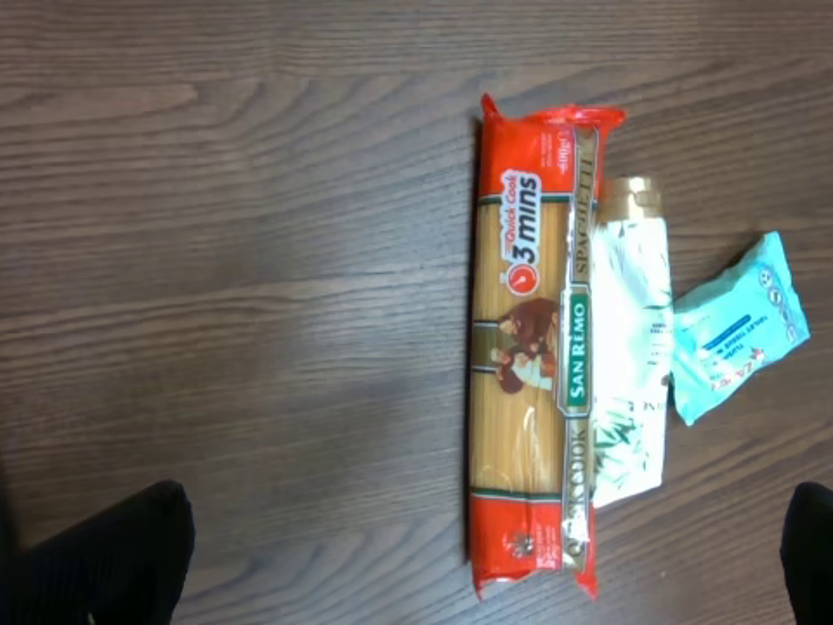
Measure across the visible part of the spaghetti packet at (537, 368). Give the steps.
Actual span ≈ 28.3 cm
Endpoints: (526, 574), (553, 110)
Apparent span = √((553 - 526)² + (574 - 110)²) = 465 px
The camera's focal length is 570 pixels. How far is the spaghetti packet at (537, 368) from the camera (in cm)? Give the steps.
Distance from the camera = focal length × actual span / apparent span = 570 × 28.3 / 465 = 34.7 cm
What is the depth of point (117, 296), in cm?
32.0
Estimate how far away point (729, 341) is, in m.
0.386
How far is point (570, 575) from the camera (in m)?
0.388
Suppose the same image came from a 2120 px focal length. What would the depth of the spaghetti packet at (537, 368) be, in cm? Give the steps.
Distance from the camera = focal length × actual span / apparent span = 2120 × 28.3 / 465 = 129.0 cm
